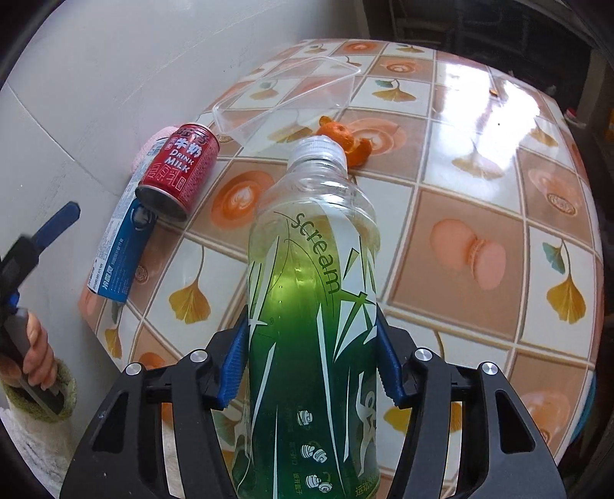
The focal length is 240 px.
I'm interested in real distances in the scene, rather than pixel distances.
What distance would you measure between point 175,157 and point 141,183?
41mm

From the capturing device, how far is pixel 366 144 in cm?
17.7

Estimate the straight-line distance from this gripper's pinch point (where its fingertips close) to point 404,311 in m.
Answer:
0.053

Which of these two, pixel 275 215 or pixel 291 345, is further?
pixel 275 215

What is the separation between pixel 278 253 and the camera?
0.105m

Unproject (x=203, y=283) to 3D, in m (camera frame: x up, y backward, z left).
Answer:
(-0.024, -0.177, 0.091)

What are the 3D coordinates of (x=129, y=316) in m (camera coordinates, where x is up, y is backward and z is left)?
(-0.066, -0.186, 0.196)

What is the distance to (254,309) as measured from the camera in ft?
0.332

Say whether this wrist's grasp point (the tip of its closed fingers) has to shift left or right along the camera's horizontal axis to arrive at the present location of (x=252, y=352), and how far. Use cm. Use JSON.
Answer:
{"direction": "left", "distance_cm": 2.8}

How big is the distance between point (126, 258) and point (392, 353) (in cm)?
26.1

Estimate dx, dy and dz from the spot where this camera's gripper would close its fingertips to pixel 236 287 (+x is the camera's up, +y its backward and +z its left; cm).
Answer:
(1.1, -3.9, 6.0)

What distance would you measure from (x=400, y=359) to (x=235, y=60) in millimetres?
610

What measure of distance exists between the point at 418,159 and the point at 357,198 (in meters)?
0.104

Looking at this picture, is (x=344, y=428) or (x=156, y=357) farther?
(x=156, y=357)

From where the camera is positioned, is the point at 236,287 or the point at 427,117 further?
the point at 427,117

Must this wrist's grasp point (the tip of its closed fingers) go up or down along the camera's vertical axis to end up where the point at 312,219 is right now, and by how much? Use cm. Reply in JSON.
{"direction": "up", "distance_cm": 5.2}

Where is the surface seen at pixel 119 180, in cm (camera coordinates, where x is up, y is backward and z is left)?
(12.5, -28.4, 33.5)

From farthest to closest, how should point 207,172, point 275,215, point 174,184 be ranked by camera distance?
point 207,172 → point 174,184 → point 275,215

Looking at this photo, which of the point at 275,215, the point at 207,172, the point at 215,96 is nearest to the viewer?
the point at 275,215

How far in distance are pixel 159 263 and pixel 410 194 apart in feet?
0.782

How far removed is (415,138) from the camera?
18.8 cm

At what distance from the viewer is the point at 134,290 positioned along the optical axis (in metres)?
0.198

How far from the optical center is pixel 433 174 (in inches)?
6.59

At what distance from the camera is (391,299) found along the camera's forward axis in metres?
0.139

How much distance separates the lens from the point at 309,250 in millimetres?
101

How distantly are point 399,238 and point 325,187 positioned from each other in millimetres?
68

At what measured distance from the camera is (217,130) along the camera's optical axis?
0.897ft
